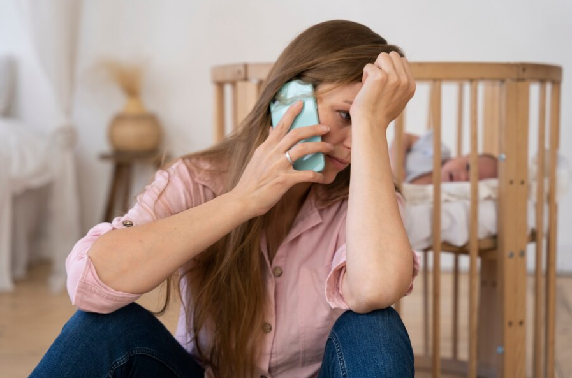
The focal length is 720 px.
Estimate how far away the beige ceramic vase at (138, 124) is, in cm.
335.5
